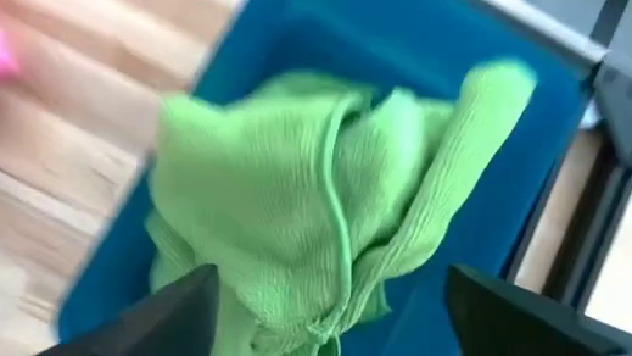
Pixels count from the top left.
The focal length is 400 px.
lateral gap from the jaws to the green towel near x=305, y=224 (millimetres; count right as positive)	-8
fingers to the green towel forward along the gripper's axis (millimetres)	51
